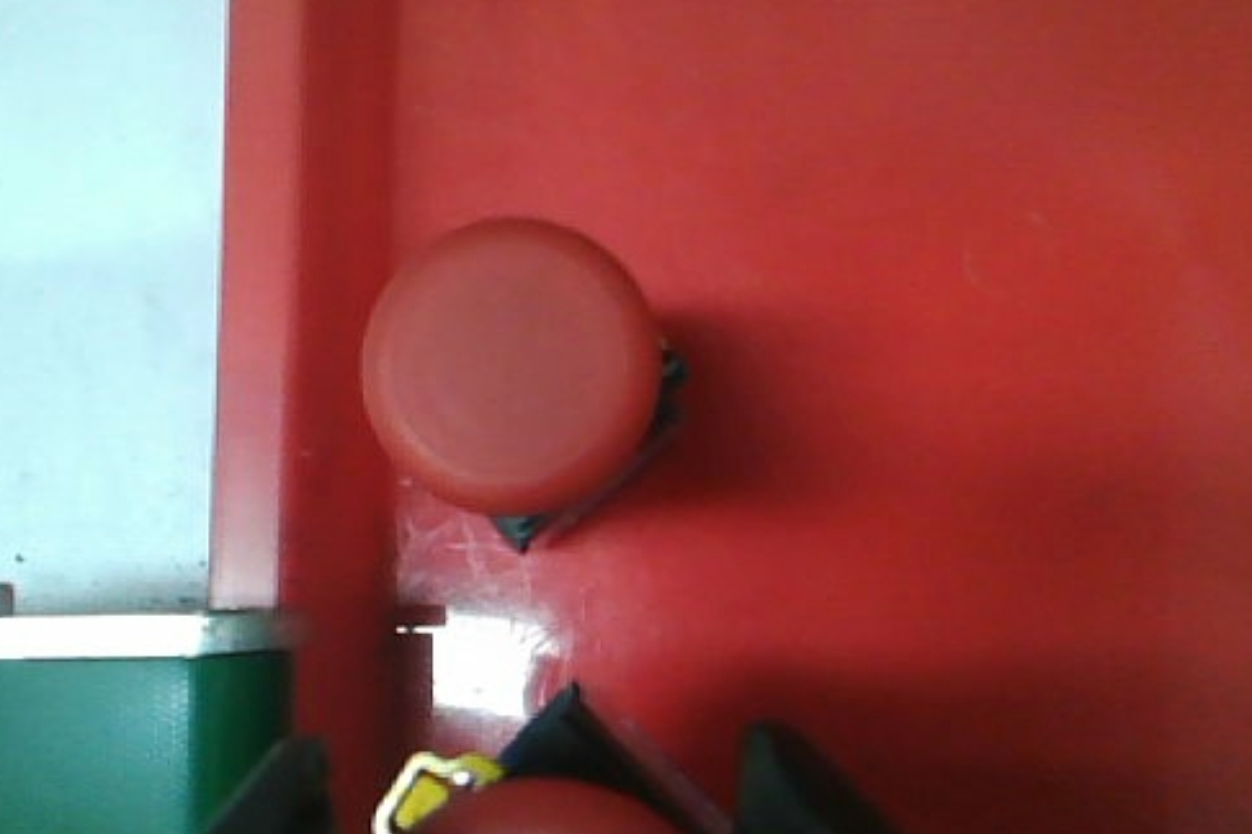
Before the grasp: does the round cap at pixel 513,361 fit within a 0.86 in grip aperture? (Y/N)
N
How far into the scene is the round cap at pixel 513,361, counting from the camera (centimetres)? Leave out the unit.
16
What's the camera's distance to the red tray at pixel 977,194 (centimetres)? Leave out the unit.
24
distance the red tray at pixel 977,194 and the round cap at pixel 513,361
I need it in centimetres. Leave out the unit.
12
